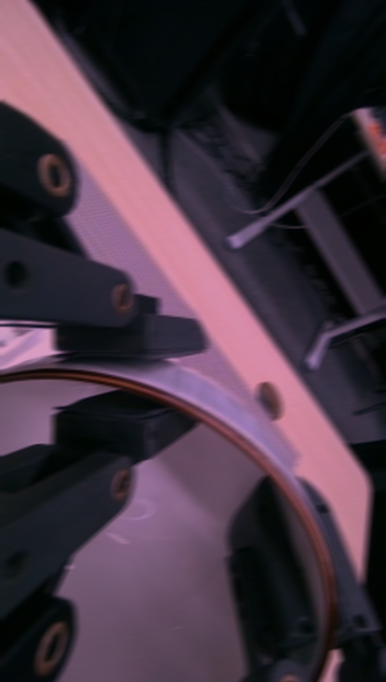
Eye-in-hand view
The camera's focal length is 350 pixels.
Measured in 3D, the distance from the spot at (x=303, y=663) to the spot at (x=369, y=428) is 2.36 m.
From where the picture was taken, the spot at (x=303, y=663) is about 0.08 m away.
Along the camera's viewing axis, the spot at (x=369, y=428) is 2.14 m out.
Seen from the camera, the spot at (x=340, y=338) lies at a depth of 2.22 m.
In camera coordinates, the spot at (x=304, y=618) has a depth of 0.08 m.
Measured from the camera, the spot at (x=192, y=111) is 1.56 m away.
